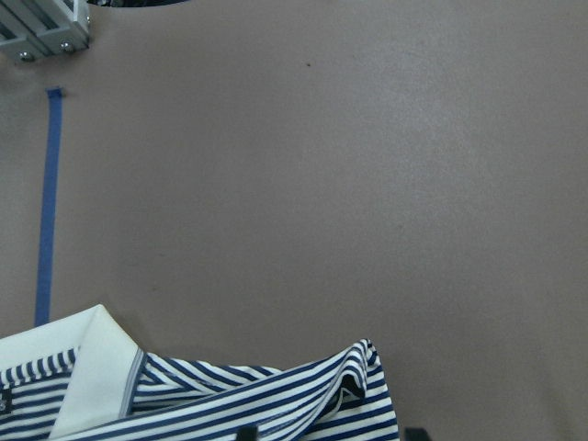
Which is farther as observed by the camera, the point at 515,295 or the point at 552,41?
the point at 552,41

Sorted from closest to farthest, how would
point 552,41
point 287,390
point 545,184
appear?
point 287,390 → point 545,184 → point 552,41

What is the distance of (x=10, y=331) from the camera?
261 mm

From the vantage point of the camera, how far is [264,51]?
295mm

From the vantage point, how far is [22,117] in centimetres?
30.7

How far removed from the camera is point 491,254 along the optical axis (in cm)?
23.4

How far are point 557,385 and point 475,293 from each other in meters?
0.06

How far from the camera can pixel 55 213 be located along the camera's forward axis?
280 mm

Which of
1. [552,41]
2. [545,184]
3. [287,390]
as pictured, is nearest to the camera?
[287,390]

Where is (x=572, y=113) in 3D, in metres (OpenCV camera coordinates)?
(0.164, -0.063, 0.251)

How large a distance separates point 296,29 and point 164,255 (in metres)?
0.18

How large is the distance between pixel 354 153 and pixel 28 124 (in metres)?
0.23

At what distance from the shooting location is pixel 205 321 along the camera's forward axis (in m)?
0.25

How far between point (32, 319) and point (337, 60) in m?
0.26

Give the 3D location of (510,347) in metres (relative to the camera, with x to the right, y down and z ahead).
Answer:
(0.111, 0.066, 0.219)

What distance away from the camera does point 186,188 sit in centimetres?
27.2

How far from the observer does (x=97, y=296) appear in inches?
10.23

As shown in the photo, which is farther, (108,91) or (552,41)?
(108,91)

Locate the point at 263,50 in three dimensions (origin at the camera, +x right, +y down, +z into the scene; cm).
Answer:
(-2.2, -11.8, 29.6)

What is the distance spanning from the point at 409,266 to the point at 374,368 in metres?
0.06

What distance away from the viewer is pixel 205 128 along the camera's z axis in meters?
0.28

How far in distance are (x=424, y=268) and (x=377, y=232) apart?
33 millimetres

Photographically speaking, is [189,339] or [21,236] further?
[21,236]
